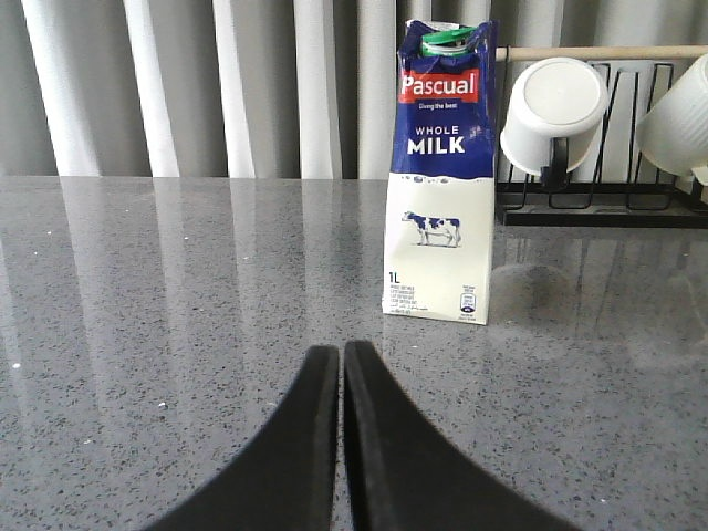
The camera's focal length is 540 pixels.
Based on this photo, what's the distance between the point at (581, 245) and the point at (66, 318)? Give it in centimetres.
45.5 cm

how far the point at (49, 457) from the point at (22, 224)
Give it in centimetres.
42.9 cm

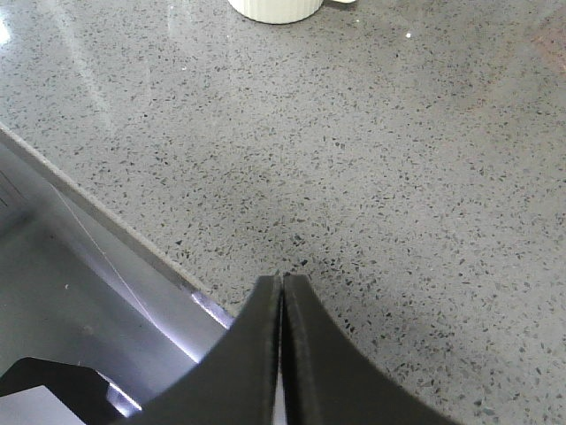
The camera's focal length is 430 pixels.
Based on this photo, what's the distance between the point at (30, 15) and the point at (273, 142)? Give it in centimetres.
20.5 cm

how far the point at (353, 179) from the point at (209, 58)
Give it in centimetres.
13.2 cm

